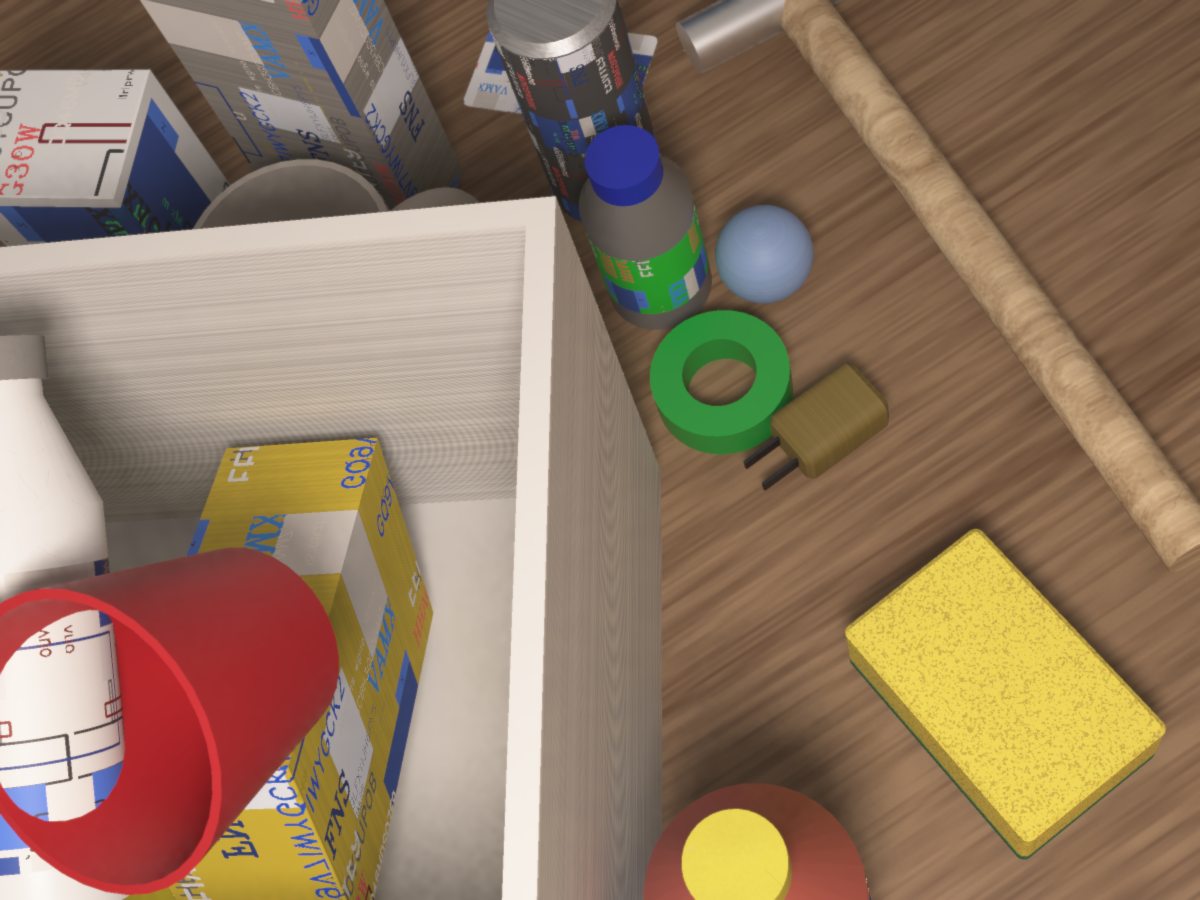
Prompt: Estimate the camera's range to the sponge at (1003, 693). Answer in a sentence.
Response: Along the camera's viewing axis, the sponge at (1003, 693) is 61.6 centimeters out.

Prompt: How far is the spot at pixel (553, 826) from where the picture was taken? Answer in a sentence.
Response: The z-distance from the camera to the spot at pixel (553, 826) is 46.1 centimeters.

Prompt: Q: distance between the charger at (825, 424) and the sponge at (1003, 693)? Answer in a sentence.
Response: The estimated distance from the sponge at (1003, 693) to the charger at (825, 424) is 13.6 centimeters.

